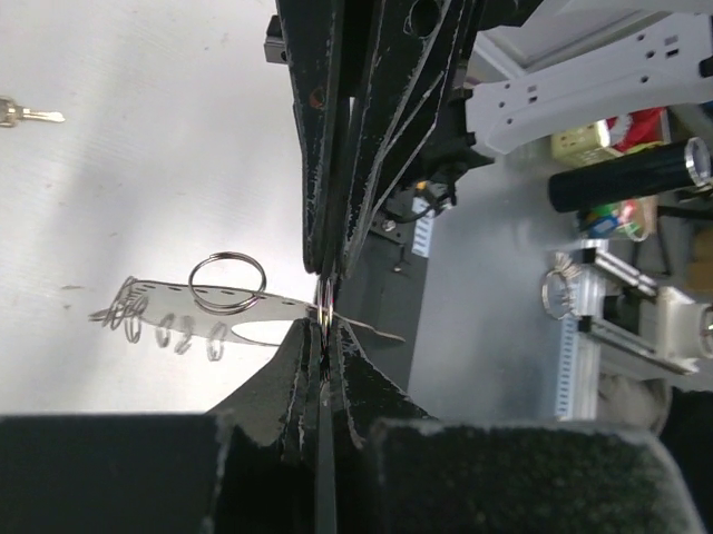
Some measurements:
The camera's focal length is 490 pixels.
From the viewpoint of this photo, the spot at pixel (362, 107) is 14.0 centimeters away.
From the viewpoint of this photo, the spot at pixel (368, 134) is 14.3 centimeters away.
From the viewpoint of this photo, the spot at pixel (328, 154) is 14.5 centimeters away.
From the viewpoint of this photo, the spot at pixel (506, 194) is 76.3 centimeters away.
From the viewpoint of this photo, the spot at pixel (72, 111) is 40.1 centimeters away.
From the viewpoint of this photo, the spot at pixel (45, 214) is 38.0 centimeters away.
